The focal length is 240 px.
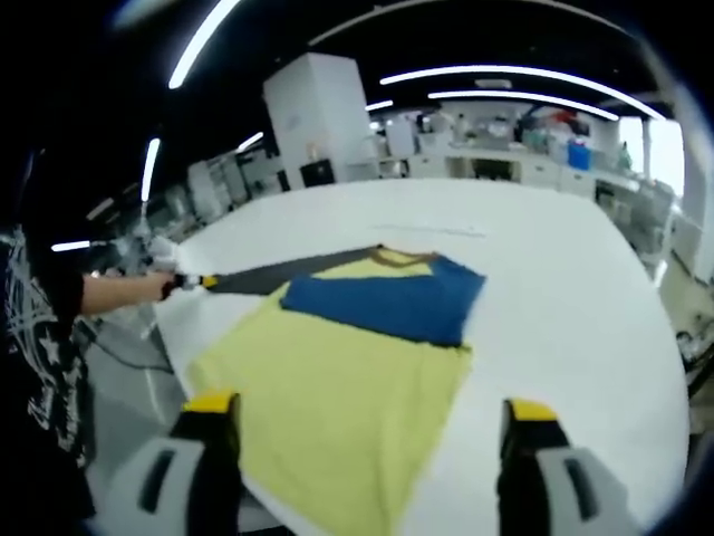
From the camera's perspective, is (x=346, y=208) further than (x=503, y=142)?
No

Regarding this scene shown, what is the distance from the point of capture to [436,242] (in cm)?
47.6

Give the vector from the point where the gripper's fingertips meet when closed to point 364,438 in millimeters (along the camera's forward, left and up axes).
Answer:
(63, 13, -88)

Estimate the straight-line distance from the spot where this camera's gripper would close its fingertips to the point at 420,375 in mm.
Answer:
125

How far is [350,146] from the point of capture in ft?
8.743

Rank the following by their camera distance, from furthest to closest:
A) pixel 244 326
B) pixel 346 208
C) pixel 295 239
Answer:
pixel 346 208, pixel 295 239, pixel 244 326

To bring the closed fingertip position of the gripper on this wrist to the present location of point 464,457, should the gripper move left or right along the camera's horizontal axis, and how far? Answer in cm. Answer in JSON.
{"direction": "right", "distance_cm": 7.5}

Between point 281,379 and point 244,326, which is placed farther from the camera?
point 244,326

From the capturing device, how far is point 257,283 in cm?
48.5

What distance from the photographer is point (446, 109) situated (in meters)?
4.645

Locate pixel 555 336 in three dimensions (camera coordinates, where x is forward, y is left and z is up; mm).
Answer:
(223, -241, -62)

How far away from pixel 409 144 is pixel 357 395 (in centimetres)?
256.9

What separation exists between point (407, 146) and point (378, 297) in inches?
95.00

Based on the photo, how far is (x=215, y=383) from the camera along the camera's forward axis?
27.0 centimetres

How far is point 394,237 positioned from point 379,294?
22.0 cm

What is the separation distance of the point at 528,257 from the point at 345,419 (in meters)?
0.413

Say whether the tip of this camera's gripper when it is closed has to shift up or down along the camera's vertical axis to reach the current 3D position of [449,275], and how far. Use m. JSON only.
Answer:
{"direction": "up", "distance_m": 0.075}

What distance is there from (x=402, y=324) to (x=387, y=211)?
495mm

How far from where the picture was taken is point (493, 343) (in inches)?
9.72

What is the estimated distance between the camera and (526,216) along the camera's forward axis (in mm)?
520

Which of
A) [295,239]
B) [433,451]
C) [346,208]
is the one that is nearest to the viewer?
[433,451]

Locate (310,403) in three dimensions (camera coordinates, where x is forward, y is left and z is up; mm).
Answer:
(232, 61, -128)

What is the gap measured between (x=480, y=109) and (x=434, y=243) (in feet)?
21.235

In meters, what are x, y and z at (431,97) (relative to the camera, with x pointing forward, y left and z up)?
(4.578, -1.737, 5.084)

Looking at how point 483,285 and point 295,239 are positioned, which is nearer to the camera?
point 483,285

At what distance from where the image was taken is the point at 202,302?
1.577 ft

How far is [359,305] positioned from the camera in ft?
1.156
